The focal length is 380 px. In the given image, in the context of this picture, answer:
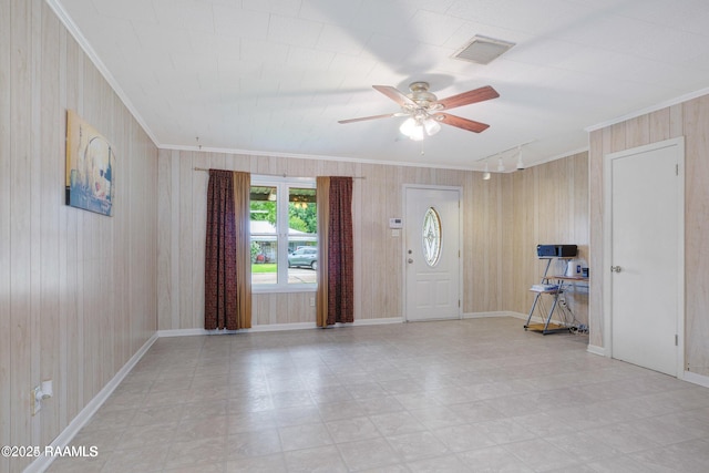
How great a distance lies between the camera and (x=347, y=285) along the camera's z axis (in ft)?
18.3

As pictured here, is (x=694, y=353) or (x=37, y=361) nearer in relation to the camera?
(x=37, y=361)

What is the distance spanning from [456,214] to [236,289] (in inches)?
145

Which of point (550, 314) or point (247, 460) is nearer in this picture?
point (247, 460)

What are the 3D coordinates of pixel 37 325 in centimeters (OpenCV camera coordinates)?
(-161, 45, 191)

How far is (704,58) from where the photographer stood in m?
2.68

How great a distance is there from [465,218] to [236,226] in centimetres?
368

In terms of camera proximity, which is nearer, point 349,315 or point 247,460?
point 247,460

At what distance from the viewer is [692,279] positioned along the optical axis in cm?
333

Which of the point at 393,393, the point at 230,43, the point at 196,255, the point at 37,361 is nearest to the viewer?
the point at 37,361

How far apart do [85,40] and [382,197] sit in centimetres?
413

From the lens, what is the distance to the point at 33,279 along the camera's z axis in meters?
1.88

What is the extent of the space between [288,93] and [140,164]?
1937mm

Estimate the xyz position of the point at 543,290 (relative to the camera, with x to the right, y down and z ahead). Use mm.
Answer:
(2549, 733, 5086)

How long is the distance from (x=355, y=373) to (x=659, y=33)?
3428 millimetres

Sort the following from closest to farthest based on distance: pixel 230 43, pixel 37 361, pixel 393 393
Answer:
pixel 37 361
pixel 230 43
pixel 393 393

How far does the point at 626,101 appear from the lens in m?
3.47

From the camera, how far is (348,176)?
570 cm

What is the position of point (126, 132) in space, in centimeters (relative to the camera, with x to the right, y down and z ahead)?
(-214, -98, 354)

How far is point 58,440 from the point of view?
216cm

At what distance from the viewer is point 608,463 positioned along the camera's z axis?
2105 millimetres

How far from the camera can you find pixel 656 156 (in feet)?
12.0

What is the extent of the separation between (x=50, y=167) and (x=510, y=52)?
291cm
